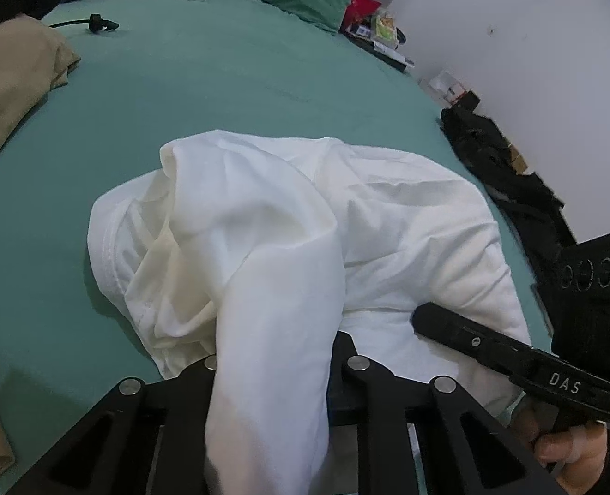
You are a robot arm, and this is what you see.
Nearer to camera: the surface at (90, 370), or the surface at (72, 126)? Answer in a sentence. It looks like the surface at (90, 370) is nearer.
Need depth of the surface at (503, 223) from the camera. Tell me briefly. Somewhere near 53.6 cm.
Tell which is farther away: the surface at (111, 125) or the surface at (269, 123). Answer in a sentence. It would be the surface at (269, 123).
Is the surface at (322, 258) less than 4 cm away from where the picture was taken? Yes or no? no
